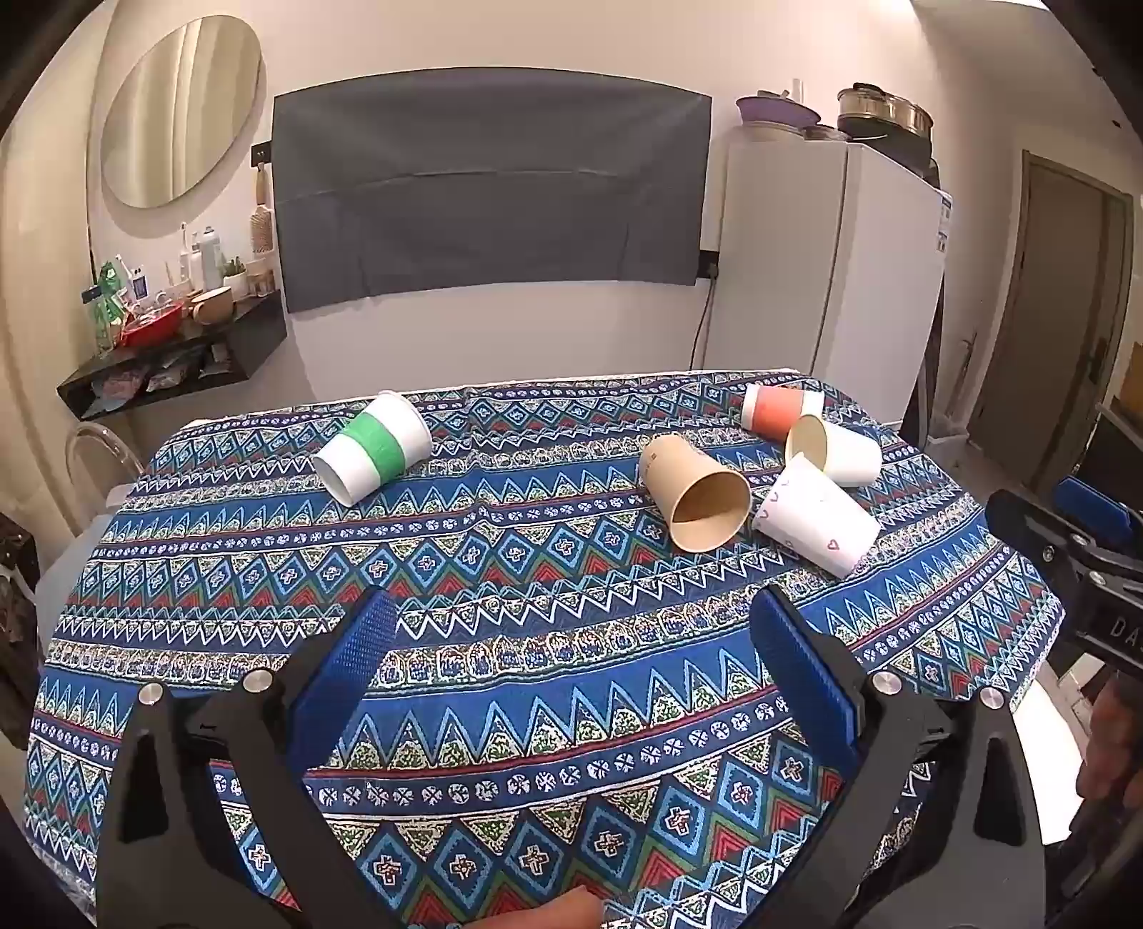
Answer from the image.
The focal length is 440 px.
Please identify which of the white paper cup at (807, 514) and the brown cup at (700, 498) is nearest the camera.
white paper cup

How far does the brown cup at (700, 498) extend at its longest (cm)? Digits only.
9.8

